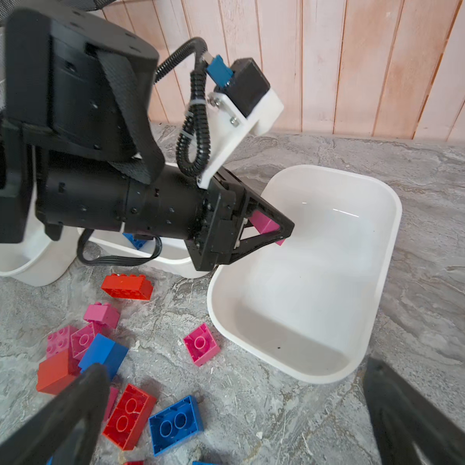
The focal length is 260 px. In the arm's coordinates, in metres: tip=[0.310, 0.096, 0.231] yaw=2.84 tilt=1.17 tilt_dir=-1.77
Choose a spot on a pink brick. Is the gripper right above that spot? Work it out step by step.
Pink brick: pixel (101, 312)
Spot straight below the gripper: (277, 426)
Error right in the picture ≈ -0.217 m
Error up in the picture ≈ 0.118 m
Picture right, in the arm's axes = (cos(yaw), sin(yaw)) = (cos(2.84), sin(2.84)) = (-0.955, 0.297)
Picture up, in the arm's axes = (-sin(yaw), cos(yaw)) = (-0.297, -0.955)
Move = error right * picture right + error up * picture up = -0.217 * (-0.955, 0.297) + 0.118 * (-0.297, -0.955) = (0.172, -0.177) m
Goal = tip + move = (0.310, 0.096) + (0.172, -0.177) = (0.482, -0.081) m
Distance to move = sqrt(0.172^2 + (-0.177)^2) = 0.247 m
Lined up (within 0.02 m)? 0.247 >= 0.02, so no
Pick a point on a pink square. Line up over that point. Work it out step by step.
Pink square: pixel (83, 338)
Spot straight below the gripper: (277, 426)
Error right in the picture ≈ -0.241 m
Error up in the picture ≈ 0.092 m
Picture right, in the arm's axes = (cos(yaw), sin(yaw)) = (cos(2.84), sin(2.84)) = (-0.955, 0.297)
Picture up, in the arm's axes = (-sin(yaw), cos(yaw)) = (-0.297, -0.955)
Move = error right * picture right + error up * picture up = -0.241 * (-0.955, 0.297) + 0.092 * (-0.297, -0.955) = (0.203, -0.159) m
Goal = tip + move = (0.310, 0.096) + (0.203, -0.159) = (0.513, -0.063) m
Distance to move = sqrt(0.203^2 + (-0.159)^2) = 0.258 m
Lined up before the move (within 0.02 m)? 0.258 >= 0.02, so no
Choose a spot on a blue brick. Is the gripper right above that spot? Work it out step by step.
Blue brick: pixel (176, 423)
Spot straight below the gripper: (277, 426)
Error right in the picture ≈ -0.100 m
Error up in the picture ≈ 0.002 m
Picture right, in the arm's axes = (cos(yaw), sin(yaw)) = (cos(2.84), sin(2.84)) = (-0.955, 0.297)
Picture up, in the arm's axes = (-sin(yaw), cos(yaw)) = (-0.297, -0.955)
Move = error right * picture right + error up * picture up = -0.100 * (-0.955, 0.297) + 0.002 * (-0.297, -0.955) = (0.095, -0.032) m
Goal = tip + move = (0.310, 0.096) + (0.095, -0.032) = (0.405, 0.064) m
Distance to move = sqrt(0.095^2 + (-0.032)^2) = 0.100 m
Lined up (within 0.02 m)? 0.100 >= 0.02, so no
